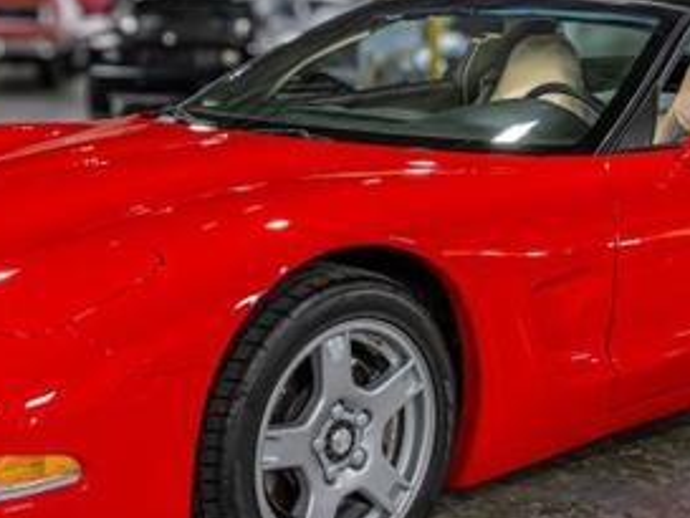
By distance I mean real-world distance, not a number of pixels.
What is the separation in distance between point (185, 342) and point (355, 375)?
479mm

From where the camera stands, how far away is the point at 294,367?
2.46 m

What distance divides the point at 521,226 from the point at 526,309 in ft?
0.52

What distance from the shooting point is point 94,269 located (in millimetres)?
2342

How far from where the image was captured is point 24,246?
2430 mm

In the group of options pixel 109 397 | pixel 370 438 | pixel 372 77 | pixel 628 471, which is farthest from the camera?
pixel 372 77

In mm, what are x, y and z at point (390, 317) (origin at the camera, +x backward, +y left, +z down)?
(-2599, -80, 102)

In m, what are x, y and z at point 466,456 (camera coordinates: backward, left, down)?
(-2.82, -0.23, 0.37)

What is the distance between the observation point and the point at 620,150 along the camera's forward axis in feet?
10.1

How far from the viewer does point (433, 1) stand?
3.70 meters

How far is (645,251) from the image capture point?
9.88 feet

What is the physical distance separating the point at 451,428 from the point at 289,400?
1.10 ft

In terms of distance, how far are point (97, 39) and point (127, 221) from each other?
29.7 ft

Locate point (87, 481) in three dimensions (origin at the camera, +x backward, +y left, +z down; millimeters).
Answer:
(-2233, 388, 335)

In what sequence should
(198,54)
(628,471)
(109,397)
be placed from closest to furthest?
(109,397), (628,471), (198,54)

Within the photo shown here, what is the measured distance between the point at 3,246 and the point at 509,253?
0.93m

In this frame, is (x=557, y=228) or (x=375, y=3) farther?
(x=375, y=3)

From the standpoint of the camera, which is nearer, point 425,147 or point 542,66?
point 425,147

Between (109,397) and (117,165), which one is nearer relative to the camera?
(109,397)

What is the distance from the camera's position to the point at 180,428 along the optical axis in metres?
2.31

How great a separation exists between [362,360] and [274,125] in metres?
0.76

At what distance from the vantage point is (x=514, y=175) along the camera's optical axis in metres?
2.86

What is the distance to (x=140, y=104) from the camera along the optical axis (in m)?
11.1
